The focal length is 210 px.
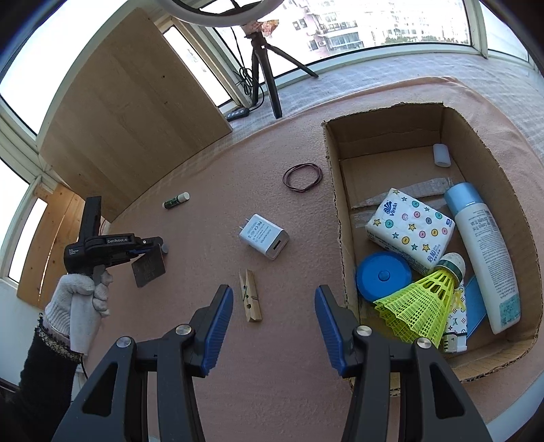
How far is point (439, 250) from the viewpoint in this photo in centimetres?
13.2

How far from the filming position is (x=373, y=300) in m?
0.15

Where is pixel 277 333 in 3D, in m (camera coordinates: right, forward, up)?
(0.004, 0.198, -0.098)

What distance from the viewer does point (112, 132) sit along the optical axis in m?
0.36

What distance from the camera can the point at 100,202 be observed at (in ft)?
0.86

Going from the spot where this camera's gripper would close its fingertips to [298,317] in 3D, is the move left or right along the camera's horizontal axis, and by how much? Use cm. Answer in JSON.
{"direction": "right", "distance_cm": 2.4}

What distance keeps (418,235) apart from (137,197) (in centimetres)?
66.8

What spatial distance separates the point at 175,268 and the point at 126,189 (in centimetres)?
39.0

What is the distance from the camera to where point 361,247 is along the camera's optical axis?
194mm

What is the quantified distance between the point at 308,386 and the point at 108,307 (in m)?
0.49

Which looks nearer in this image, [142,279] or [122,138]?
[142,279]

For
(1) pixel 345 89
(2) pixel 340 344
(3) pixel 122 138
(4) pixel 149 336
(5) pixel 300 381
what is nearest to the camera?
(2) pixel 340 344

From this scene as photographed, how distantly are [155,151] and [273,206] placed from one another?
1.243 ft

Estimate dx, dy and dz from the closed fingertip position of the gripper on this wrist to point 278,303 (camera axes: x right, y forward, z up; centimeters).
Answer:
(0.5, 8.3, -3.3)

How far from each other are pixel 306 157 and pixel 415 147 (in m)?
0.16

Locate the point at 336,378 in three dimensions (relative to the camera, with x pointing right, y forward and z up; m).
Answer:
(0.057, 0.153, -0.129)

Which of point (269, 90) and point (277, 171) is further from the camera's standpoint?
point (269, 90)

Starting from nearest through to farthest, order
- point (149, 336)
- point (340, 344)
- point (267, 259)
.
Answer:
point (340, 344)
point (267, 259)
point (149, 336)

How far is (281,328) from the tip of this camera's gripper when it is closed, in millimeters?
90

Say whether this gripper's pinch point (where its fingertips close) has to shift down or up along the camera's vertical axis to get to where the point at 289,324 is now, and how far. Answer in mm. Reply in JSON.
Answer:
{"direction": "down", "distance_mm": 51}

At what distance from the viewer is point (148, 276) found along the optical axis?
0.33 metres

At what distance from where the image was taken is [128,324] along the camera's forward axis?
12.37 inches

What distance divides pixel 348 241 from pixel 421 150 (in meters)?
0.17

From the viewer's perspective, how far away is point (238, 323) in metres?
0.22

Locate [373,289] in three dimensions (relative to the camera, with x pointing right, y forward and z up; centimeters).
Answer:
(8.3, 15.6, -4.4)

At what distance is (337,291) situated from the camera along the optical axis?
7.51 inches
